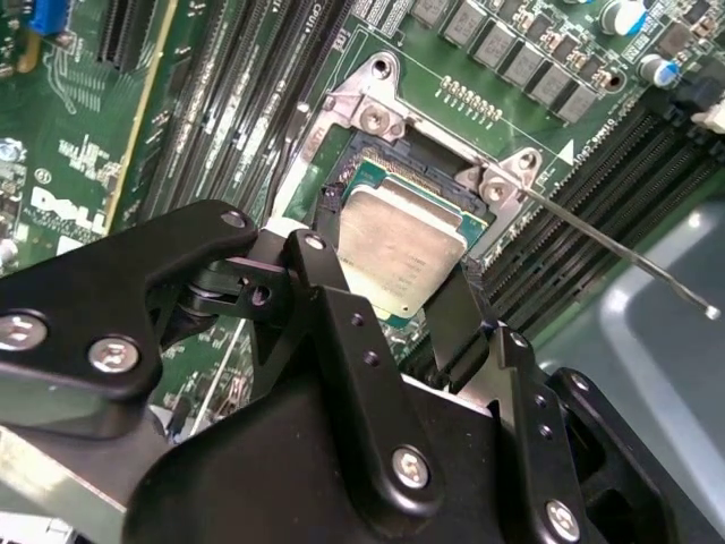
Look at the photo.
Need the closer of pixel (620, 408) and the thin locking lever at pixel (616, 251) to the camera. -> The thin locking lever at pixel (616, 251), I think.
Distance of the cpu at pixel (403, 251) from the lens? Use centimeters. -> Depth: 14.8 centimeters.
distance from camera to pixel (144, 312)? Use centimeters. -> It's roughly 7.1 centimeters from the lens.
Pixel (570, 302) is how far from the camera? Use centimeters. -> Close to 17.8 centimeters.
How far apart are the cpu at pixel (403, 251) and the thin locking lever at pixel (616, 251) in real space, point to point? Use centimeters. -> My estimate is 6.3 centimeters.
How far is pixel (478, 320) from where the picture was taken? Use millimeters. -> About 133 millimeters.
